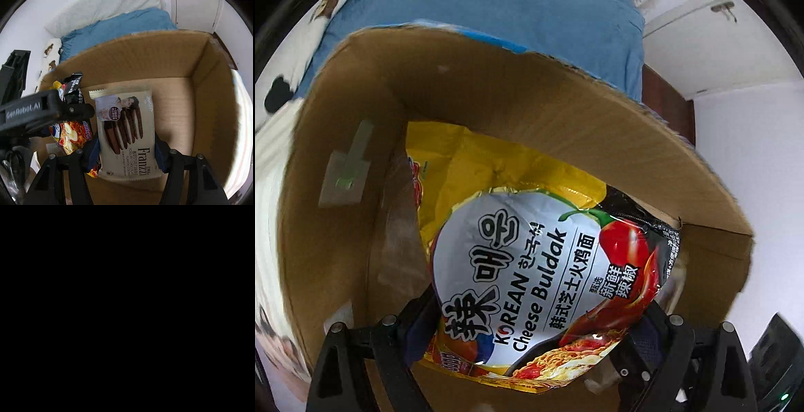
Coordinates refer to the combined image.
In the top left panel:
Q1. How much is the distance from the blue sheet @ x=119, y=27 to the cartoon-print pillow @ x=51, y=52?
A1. As the crow flies, the blue sheet @ x=119, y=27 to the cartoon-print pillow @ x=51, y=52 is 85.1 cm.

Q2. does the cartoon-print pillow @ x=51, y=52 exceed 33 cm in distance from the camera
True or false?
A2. true

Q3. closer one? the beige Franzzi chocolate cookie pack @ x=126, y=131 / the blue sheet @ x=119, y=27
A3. Between the beige Franzzi chocolate cookie pack @ x=126, y=131 and the blue sheet @ x=119, y=27, the one that comes first in depth is the beige Franzzi chocolate cookie pack.

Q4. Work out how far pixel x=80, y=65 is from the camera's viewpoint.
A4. From where the picture was taken, pixel x=80, y=65 is about 14.8 cm away.

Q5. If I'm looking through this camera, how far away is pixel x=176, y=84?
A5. Looking through the camera, pixel x=176, y=84 is about 16.2 cm away.

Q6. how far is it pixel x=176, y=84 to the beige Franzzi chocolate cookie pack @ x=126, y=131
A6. The direct distance between pixel x=176, y=84 and the beige Franzzi chocolate cookie pack @ x=126, y=131 works out to 13.3 cm.

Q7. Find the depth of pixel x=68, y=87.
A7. The distance between the lens and pixel x=68, y=87 is 11.8 cm.

